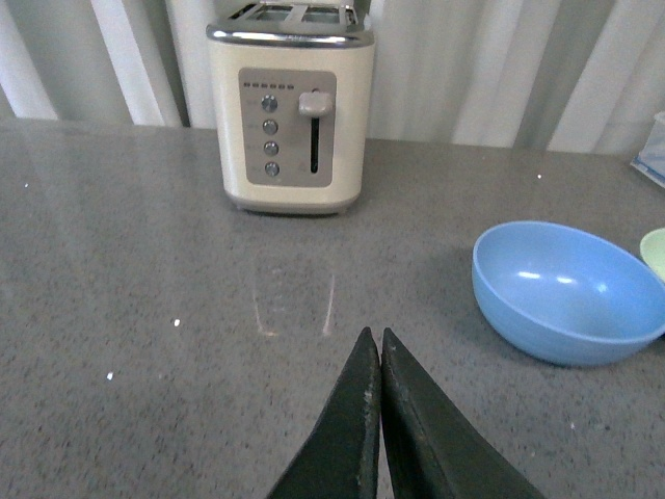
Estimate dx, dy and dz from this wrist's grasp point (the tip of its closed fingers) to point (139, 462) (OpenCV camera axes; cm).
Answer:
(-11.6, 9.3, 12.6)

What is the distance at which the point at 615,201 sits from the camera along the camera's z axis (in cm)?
52.1

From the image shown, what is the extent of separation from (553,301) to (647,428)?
10.8 cm

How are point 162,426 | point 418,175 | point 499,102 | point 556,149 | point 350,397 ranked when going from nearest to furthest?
point 350,397
point 162,426
point 418,175
point 499,102
point 556,149

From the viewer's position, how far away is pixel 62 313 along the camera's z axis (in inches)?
12.61

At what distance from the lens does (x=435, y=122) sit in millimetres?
653

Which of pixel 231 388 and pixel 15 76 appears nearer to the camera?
pixel 231 388

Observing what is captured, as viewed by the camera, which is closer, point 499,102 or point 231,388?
point 231,388

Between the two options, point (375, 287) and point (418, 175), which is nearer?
point (375, 287)

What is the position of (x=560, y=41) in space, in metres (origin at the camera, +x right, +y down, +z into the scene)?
(0.321, -0.302, 0.578)

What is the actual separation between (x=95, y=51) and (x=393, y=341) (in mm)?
716

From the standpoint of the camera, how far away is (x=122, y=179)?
51.8 centimetres

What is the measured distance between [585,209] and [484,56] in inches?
9.94

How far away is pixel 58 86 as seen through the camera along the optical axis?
0.65 metres

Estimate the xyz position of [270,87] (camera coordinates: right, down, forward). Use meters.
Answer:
(-0.053, -0.144, 0.356)

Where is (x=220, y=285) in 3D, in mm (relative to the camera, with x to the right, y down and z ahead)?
(-96, 26, 356)

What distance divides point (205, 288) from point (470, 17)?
50.1 cm

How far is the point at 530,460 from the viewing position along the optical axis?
0.24m

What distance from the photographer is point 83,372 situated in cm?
27.5

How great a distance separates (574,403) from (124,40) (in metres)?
0.67

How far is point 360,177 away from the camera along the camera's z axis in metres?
0.43

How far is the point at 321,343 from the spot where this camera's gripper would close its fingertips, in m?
0.21

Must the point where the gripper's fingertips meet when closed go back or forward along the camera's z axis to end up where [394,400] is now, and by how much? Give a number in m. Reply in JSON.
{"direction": "back", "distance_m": 0.023}

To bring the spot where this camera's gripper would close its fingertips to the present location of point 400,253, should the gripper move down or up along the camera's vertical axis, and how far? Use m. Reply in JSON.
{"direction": "up", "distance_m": 0.024}

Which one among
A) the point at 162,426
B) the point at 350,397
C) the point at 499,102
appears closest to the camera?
the point at 350,397

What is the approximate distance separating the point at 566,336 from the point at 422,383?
209 millimetres

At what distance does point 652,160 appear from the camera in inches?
22.94
